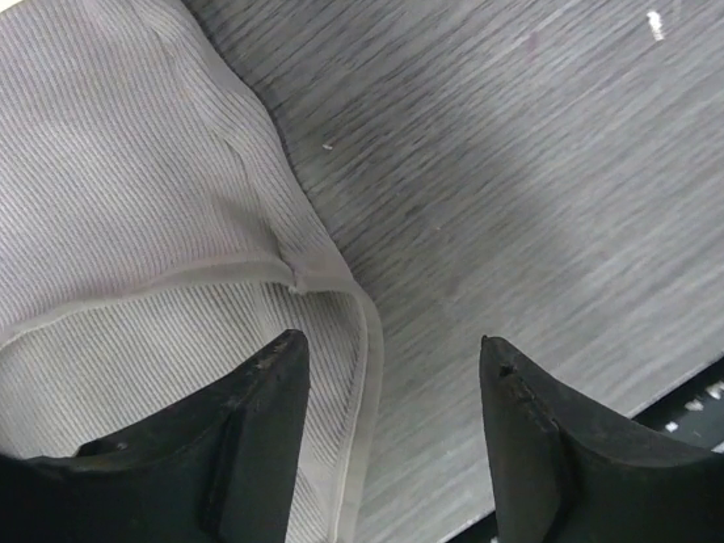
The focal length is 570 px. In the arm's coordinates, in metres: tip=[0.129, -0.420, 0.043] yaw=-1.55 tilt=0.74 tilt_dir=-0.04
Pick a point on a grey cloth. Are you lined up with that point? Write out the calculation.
Grey cloth: at (89, 248)
Going straight down, the gripper lands at: (388, 329)
Error right in the picture ≈ -0.088 m
Error up in the picture ≈ 0.025 m
Picture right, in the arm's axes = (cos(yaw), sin(yaw)) = (cos(-1.55), sin(-1.55)) = (0.021, -1.000)
Picture up, in the arm's axes = (-sin(yaw), cos(yaw)) = (1.000, 0.021)
Move = error right * picture right + error up * picture up = -0.088 * (0.021, -1.000) + 0.025 * (1.000, 0.021) = (0.023, 0.089) m
New position = tip + move = (0.129, -0.420) + (0.023, 0.089) = (0.152, -0.331) m
Length of the move = sqrt(0.023^2 + 0.089^2) = 0.092 m
Lined up (within 0.02 m)? 0.092 >= 0.02, so no
